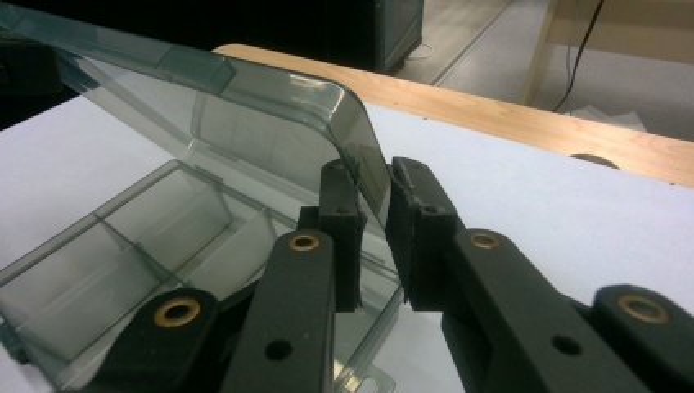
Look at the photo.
* **nearest to cam (the surface at (642, 251)|the surface at (288, 107)):** the surface at (288, 107)
* **straight-line distance the surface at (493, 82) to the surface at (657, 213):** 172.6 cm
* **Euclidean the surface at (426, 267)–the surface at (513, 82):** 195.9 cm
